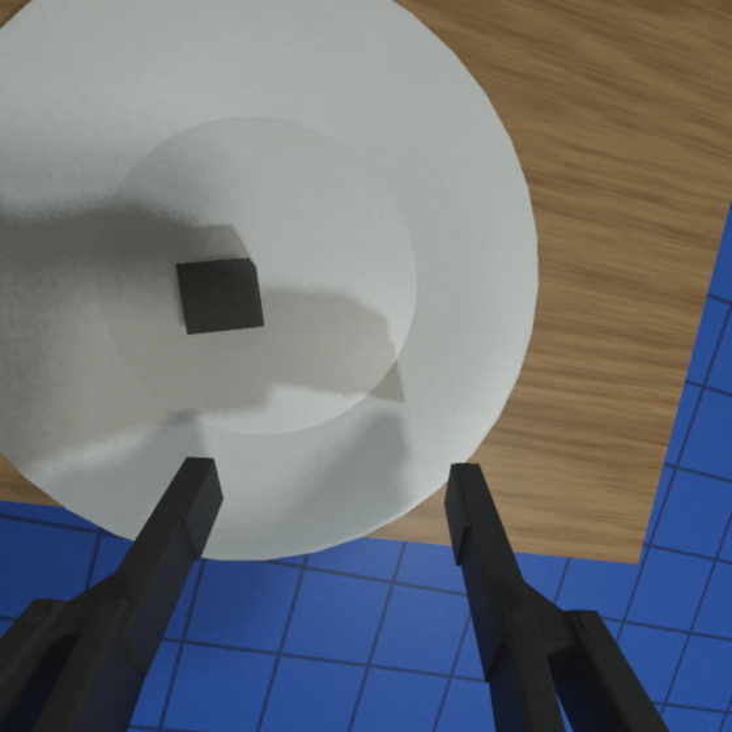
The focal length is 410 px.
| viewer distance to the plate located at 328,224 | 177 millimetres. |
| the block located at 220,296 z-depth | 149 millimetres. |
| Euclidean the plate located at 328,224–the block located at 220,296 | 59 millimetres. |
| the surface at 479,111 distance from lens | 166 millimetres. |
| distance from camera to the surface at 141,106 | 157 millimetres. |
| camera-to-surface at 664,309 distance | 211 millimetres. |
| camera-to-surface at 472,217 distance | 177 millimetres. |
